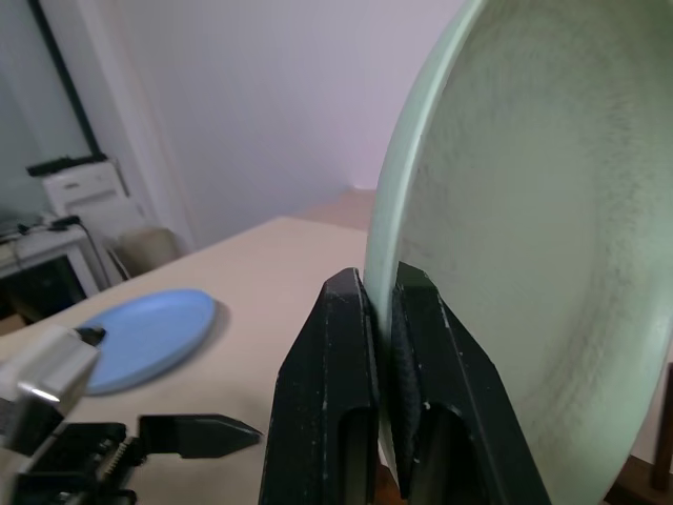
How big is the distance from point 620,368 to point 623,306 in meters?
0.027

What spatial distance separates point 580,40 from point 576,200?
2.24 inches

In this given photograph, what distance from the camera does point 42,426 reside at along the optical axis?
0.190 meters

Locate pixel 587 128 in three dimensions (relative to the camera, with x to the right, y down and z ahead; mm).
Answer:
(94, -45, 151)

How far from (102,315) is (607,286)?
551mm

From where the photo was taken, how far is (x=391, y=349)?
7.3 centimetres

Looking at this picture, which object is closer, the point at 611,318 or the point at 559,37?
the point at 559,37

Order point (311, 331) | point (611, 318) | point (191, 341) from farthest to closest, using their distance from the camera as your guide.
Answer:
point (191, 341), point (611, 318), point (311, 331)

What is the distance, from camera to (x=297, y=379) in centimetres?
6.4

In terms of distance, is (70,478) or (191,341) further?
(191,341)

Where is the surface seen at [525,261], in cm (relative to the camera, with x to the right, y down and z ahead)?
(6.7, 0.3, 14.4)

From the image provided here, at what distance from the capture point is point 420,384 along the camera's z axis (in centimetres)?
6.2

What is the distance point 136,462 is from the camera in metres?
0.236

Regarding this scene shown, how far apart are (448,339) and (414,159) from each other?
0.032 meters

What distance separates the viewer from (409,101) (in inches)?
3.17

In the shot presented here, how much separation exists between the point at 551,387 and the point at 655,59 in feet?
0.425

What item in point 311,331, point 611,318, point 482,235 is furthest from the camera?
point 611,318

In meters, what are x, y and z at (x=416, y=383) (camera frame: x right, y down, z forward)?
(0.013, 0.020, 0.063)

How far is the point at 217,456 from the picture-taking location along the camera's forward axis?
244 millimetres

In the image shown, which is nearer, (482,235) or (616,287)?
(482,235)

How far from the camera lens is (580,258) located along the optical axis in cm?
16.9

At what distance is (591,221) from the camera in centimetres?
16.8

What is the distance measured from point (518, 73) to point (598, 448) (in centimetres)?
14.8
